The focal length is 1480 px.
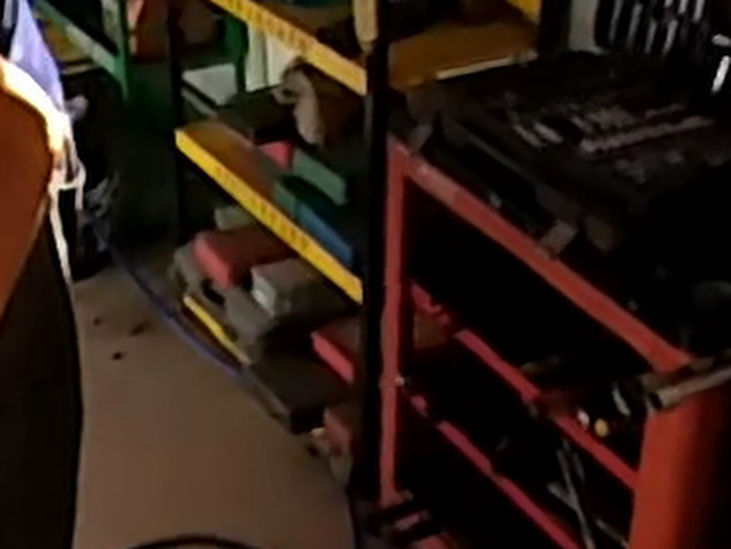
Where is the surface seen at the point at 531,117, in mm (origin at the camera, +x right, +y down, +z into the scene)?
(193, -182, 1750)

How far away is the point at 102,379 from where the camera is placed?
2765mm

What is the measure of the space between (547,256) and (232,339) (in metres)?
1.074

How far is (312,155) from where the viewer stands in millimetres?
2369

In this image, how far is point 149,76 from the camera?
2.775 m

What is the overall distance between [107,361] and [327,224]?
645 millimetres

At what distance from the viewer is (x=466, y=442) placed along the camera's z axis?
198.1cm

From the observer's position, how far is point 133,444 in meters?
2.774

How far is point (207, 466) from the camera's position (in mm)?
2716

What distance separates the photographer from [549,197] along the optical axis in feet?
5.384

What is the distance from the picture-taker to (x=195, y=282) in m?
2.663

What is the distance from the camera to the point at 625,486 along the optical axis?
5.621ft

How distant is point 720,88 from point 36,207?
0.825 metres

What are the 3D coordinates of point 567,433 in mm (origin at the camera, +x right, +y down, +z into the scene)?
(240, 189, 1780)

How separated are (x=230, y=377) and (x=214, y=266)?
0.659 ft

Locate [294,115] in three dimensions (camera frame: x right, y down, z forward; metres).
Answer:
(-0.116, -0.254, 2.380)

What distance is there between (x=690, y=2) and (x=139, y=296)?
4.197ft
